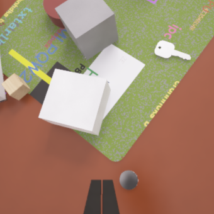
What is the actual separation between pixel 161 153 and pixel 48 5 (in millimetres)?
240

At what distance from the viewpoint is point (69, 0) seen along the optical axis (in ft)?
0.800

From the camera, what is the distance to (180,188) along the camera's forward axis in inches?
8.77

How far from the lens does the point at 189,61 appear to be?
0.256 metres

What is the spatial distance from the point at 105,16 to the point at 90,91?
0.083m

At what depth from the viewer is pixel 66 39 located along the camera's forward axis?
290 millimetres

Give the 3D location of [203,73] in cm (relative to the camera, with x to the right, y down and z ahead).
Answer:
(11.4, -4.0, 25.1)

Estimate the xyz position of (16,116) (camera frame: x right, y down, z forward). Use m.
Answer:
(-0.116, 0.013, 0.272)

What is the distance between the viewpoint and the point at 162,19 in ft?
0.906

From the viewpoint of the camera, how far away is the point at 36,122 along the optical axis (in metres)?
0.266

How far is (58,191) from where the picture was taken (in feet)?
0.789

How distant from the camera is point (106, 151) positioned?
243mm
